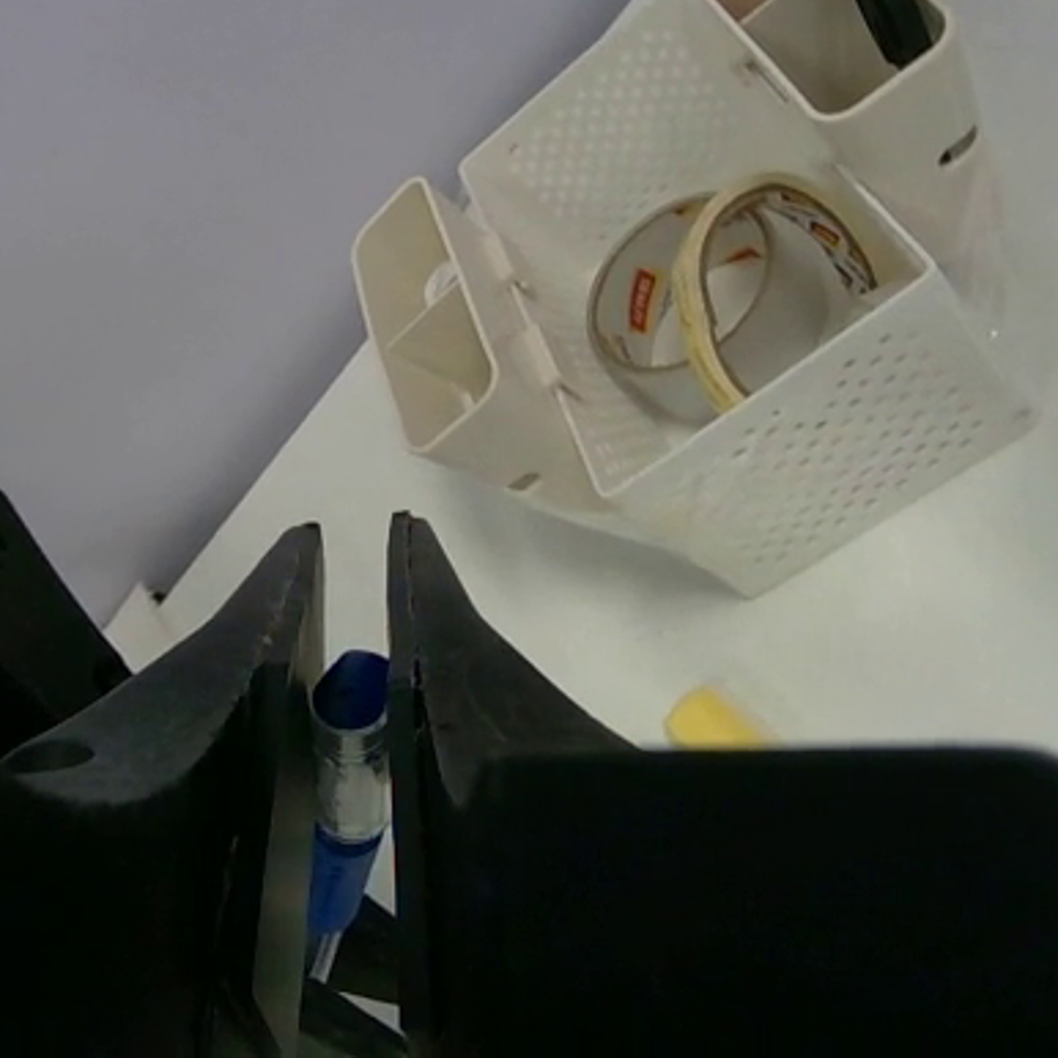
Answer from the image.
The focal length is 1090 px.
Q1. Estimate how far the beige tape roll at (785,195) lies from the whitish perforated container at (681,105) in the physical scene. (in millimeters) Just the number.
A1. 90

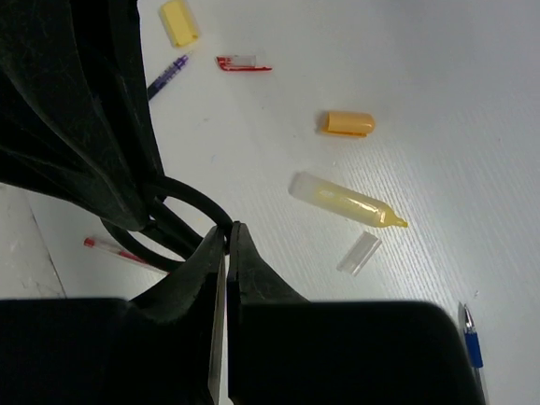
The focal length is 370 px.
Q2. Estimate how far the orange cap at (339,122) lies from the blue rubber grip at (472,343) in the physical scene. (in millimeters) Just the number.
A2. 225

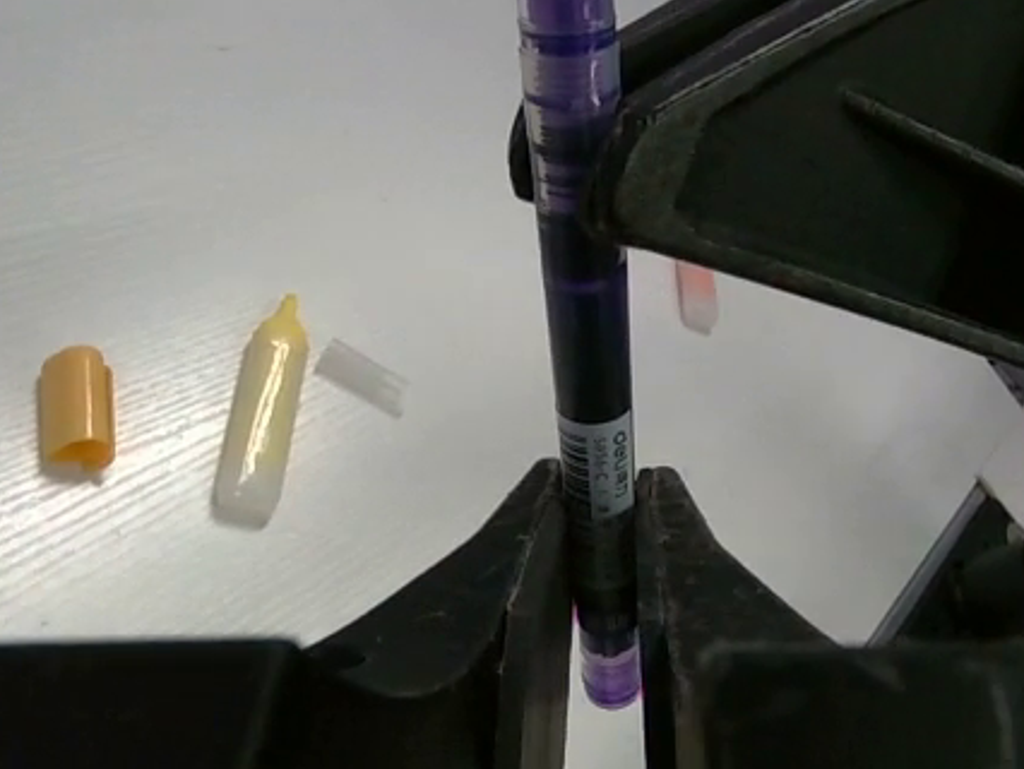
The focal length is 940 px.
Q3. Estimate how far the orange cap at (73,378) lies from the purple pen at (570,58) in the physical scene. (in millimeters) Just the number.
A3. 314

